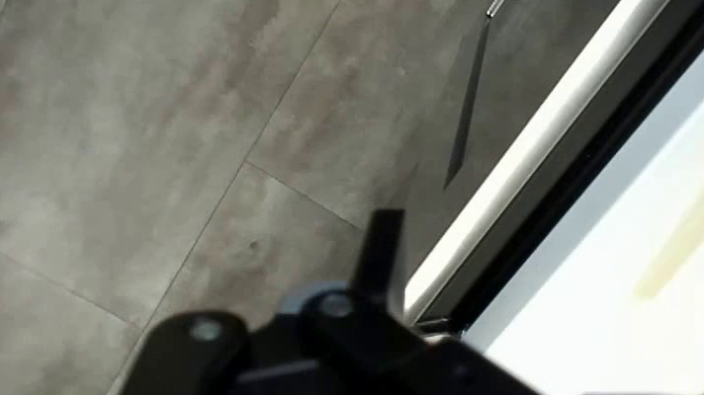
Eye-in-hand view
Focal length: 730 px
Q1. Is it the case that the spot at pixel <210, 97> lies farther from the camera than the spot at pixel <590, 88>? Write 1 for yes and 0 for no.
A1. 1

Q2. Looking at this photo, would you say the spot at pixel <703, 48> is nearer to the camera than the spot at pixel <381, 257>? Write 1 for yes and 0 for no.
A2. 0

Q3. For this image, determine the depth of the spot at pixel <297, 24>. (in centimeters) Tell me briefly.
A3. Roughly 120 cm from the viewpoint.

Q4. In the actual world, the spot at pixel <88, 177> is how far from the spot at pixel <703, 48> in centimeters? Tell me briefly.
A4. approx 128 cm

Q5. What's the as-the-crow-flies distance from the spot at pixel <67, 5> to the spot at pixel <381, 257> in centimeters? Tell me briefly.
A5. Best guess: 128 cm.

Q6. Tell me the distance between the camera and the spot at pixel <67, 5>. (in centimeters) Tell me briefly.
A6. Around 127 cm.

Q7. How much distance separates the camera from the spot at pixel <88, 177> in centimeters? Answer in a sentence.
A7. Its depth is about 142 cm.

Q8. Using depth, how far is the spot at pixel <297, 24> from the spot at pixel <590, 88> in centimeters? Answer in a sentence.
A8. It comes to 92 cm.

